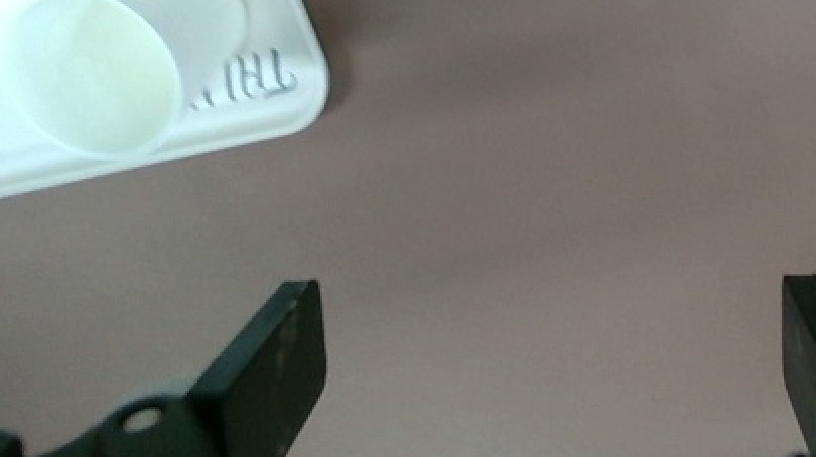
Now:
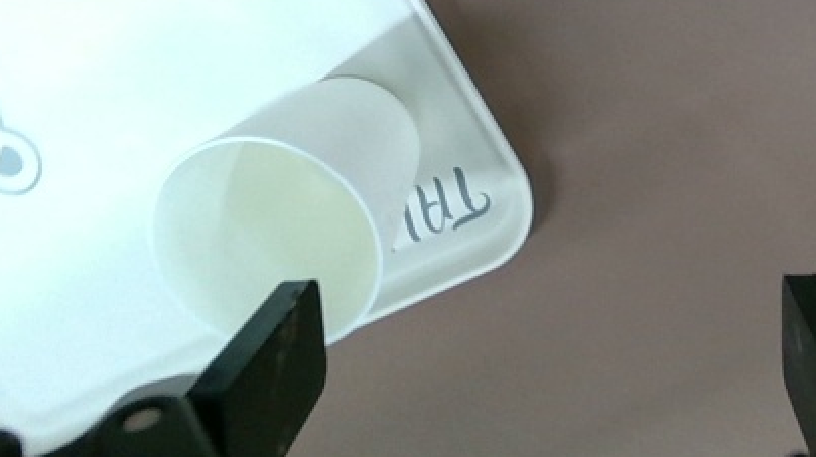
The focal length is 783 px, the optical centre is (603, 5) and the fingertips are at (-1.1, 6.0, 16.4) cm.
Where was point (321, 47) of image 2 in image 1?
out of view
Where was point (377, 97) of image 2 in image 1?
out of view
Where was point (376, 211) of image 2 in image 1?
[186, 75]
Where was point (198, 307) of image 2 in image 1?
[31, 112]
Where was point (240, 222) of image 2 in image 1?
[79, 57]
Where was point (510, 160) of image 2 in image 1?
[315, 53]
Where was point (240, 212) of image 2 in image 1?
[80, 49]
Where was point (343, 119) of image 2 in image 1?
out of view
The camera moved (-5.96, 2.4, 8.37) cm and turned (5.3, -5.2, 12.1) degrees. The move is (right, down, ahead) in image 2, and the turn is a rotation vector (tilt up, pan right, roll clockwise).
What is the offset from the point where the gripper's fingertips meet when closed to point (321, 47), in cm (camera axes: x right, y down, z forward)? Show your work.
In image 1: out of view, so can't triangulate
Estimated depth ~ 31.2 cm
Right of the camera = (x - centre x) * depth / focal length = (321 - 603) * 31.2 / 783 = -11.2 cm
Down from the camera = (y - centre y) * depth / focal length = (47 - 5) * 31.2 / 783 = 1.7 cm
Offset = (right, down, depth) - fingertips = (-11.2, 1.7, 31.2) - (-1.1, 6.0, 16.4) = (-10.1, -4.3, 14.8) cm
Between the fingers? no
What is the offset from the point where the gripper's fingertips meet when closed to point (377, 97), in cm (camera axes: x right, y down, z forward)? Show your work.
In image 1: out of view, so can't triangulate
Estimated depth ~ 30.3 cm
Right of the camera = (x - centre x) * depth / focal length = (377 - 603) * 30.3 / 783 = -8.7 cm
Down from the camera = (y - centre y) * depth / focal length = (97 - 5) * 30.3 / 783 = 3.6 cm
Offset = (right, down, depth) - fingertips = (-8.7, 3.6, 30.3) - (-1.1, 6.0, 16.4) = (-7.6, -2.4, 13.9) cm
Between the fingers? no
